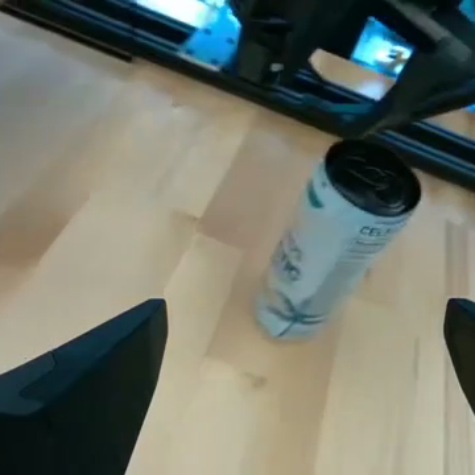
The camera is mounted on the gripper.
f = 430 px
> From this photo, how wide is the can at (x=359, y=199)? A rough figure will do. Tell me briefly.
The physical width of the can at (x=359, y=199) comes out to 5 centimeters.
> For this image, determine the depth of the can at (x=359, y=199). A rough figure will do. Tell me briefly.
The can at (x=359, y=199) has a depth from the camera of 22 centimeters.
